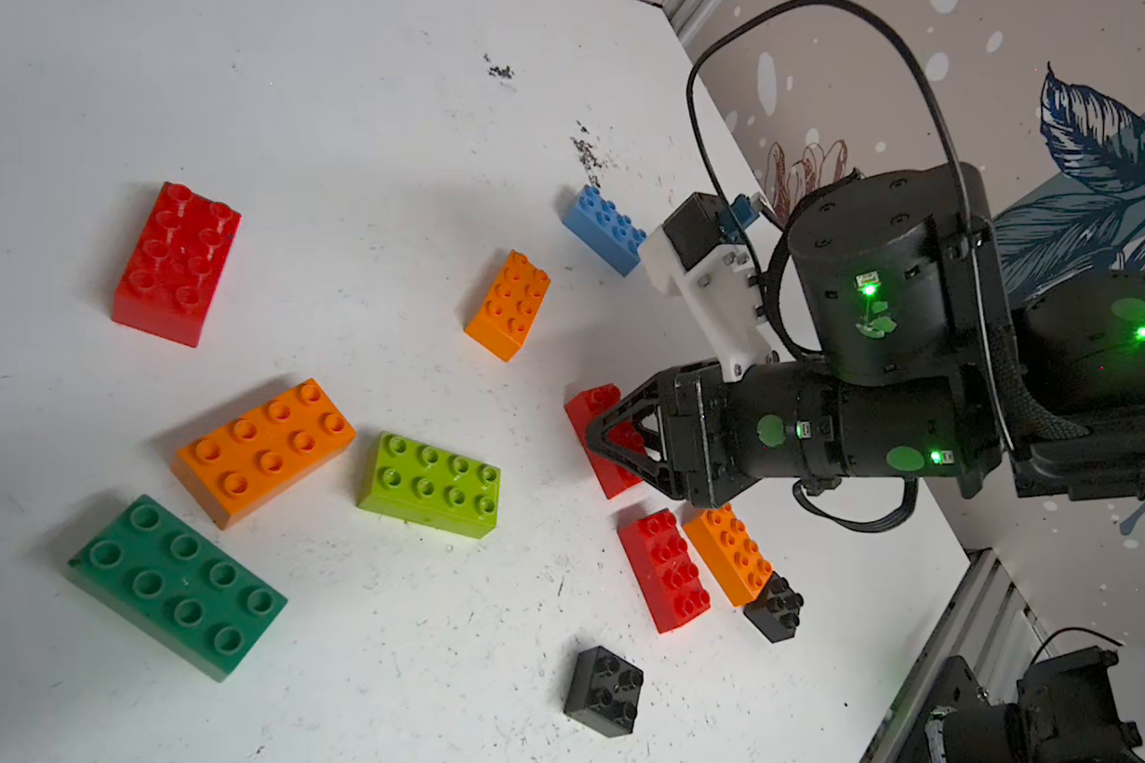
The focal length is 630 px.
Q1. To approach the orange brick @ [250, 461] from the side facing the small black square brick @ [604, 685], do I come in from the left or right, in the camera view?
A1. right

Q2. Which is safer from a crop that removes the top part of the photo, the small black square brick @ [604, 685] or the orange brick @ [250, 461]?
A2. the small black square brick

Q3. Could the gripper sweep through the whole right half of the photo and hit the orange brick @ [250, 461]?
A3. no

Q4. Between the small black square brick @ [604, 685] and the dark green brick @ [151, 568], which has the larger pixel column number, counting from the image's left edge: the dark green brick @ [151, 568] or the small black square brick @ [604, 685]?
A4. the small black square brick

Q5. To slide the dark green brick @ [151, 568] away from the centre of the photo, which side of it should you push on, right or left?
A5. right

